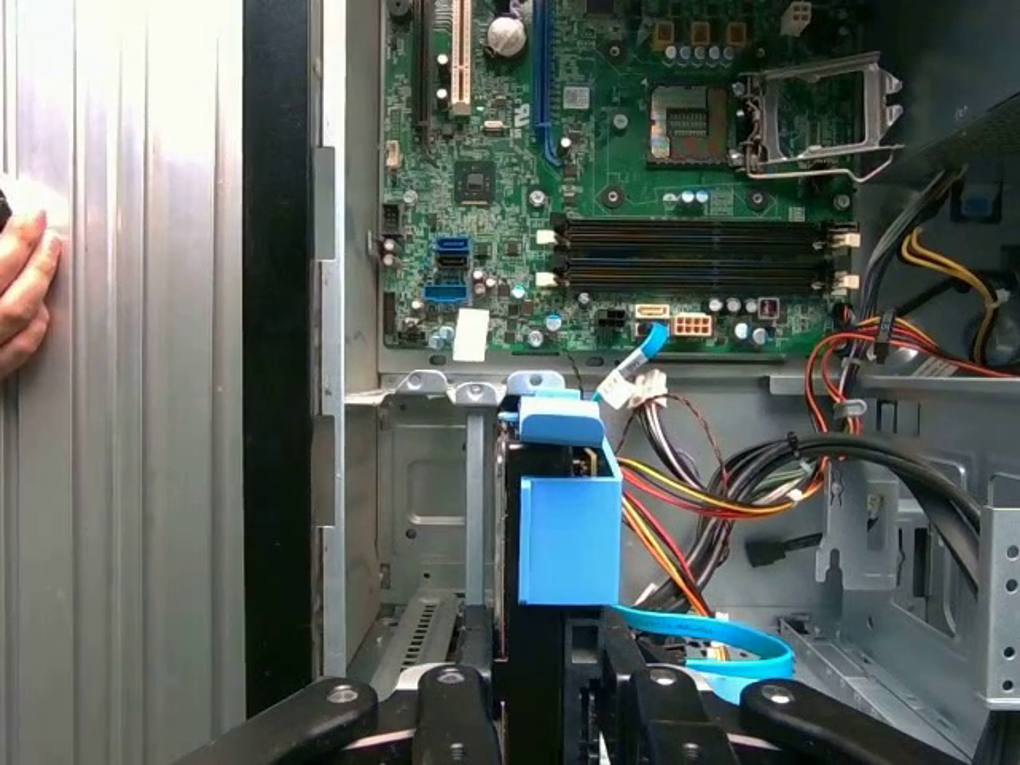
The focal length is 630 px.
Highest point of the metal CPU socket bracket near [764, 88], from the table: 4 centimetres
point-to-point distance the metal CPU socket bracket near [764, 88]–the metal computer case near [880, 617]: 27 centimetres
